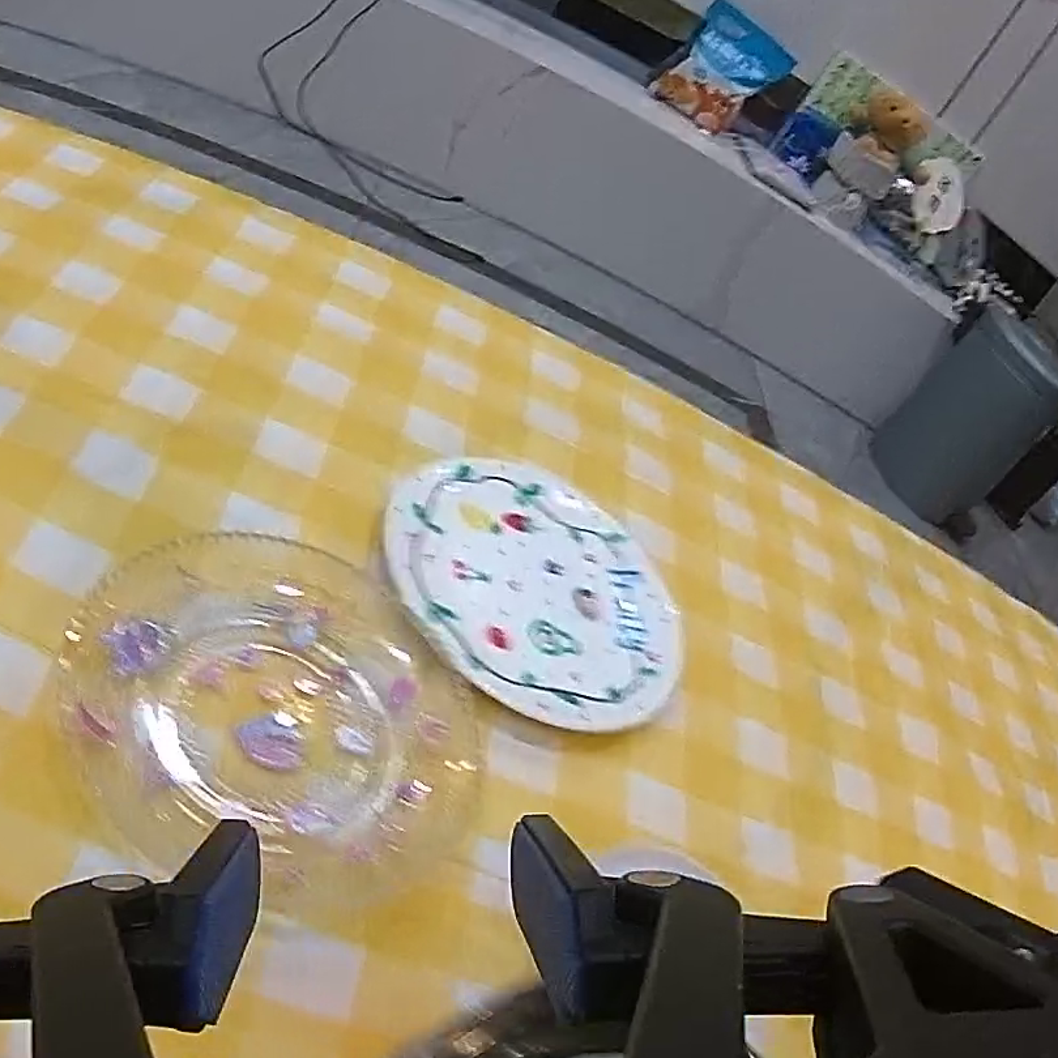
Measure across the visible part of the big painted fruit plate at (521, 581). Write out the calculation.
Real size ≈ 14.2 cm
Edge pixels: (394, 492), (672, 693)
Size in pixels = √((672 − 394)² + (693 − 492)²) = 343 px
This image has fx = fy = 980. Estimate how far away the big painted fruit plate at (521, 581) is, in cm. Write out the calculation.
Depth = focal length × real size ÷ size in pixels = 980 × 14.2 ÷ 343 = 40.6 cm
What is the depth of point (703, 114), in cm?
151.3
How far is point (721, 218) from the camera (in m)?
1.50
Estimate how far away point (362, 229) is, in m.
1.36
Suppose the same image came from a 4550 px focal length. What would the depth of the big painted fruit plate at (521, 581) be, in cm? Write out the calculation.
Depth = focal length × real size ÷ size in pixels = 4550 × 14.2 ÷ 343 = 188.4 cm
